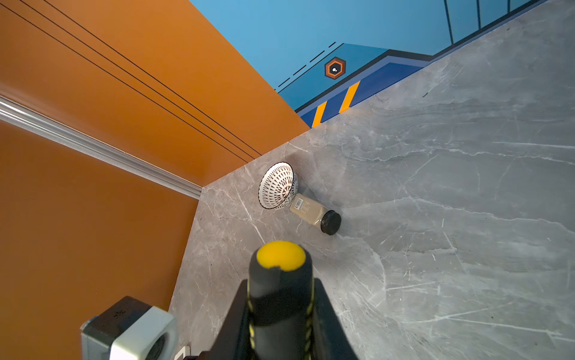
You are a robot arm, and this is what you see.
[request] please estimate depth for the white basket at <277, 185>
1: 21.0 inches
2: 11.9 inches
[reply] 1
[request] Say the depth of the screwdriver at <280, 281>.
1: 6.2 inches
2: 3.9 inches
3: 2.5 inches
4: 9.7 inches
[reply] 3
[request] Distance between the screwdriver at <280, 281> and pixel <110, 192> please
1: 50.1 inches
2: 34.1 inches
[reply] 2
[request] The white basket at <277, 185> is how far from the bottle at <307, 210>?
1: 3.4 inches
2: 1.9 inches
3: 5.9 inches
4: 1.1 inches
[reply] 3
